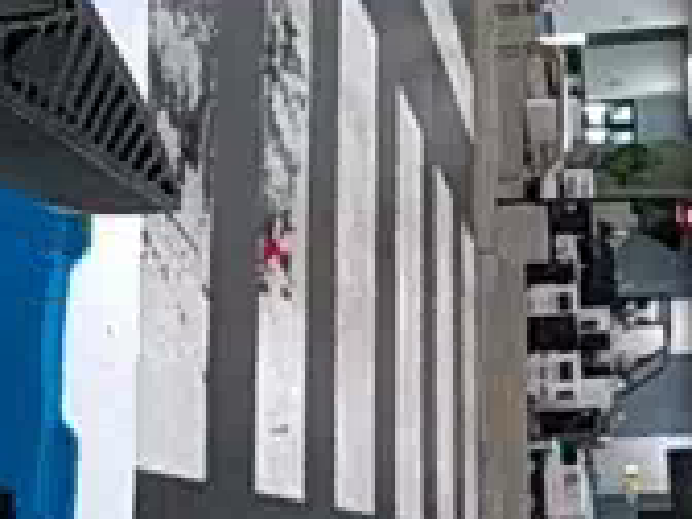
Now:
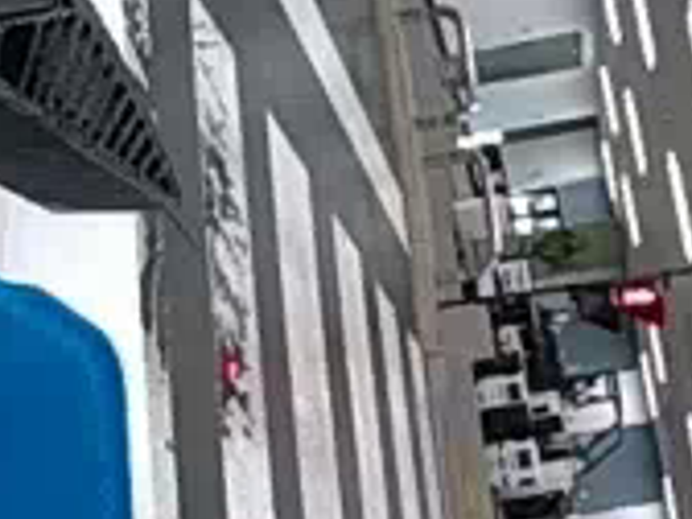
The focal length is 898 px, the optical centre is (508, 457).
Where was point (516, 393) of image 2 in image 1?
[566, 304]
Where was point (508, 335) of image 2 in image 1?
[565, 244]
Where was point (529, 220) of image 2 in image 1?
[602, 130]
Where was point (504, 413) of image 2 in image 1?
[551, 323]
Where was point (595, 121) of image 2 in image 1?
[684, 32]
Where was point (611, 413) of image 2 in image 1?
[659, 339]
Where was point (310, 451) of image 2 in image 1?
[349, 324]
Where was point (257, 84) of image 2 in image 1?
out of view
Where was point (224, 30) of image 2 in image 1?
out of view
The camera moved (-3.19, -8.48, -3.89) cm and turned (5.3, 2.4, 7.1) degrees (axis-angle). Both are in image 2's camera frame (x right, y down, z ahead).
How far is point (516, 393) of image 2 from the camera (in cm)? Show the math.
Match in image 1: (566, 304)
Lens distortion: small
Corrected for the turn = (566, 304) rotated by (-5.3, -2.4, -7.1) degrees = (514, 385)
Disparity in y = 385 - 393 = -8 px, too small to triangulate
Depth ≈ 961.7 cm
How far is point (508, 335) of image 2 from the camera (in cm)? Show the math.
Match in image 1: (565, 244)
Lens distortion: small
Corrected for the turn = (565, 244) rotated by (-5.3, -2.4, -7.1) degrees = (506, 327)
Disparity in y = 327 - 335 = -8 px, too small to triangulate
Depth ≈ 959.6 cm
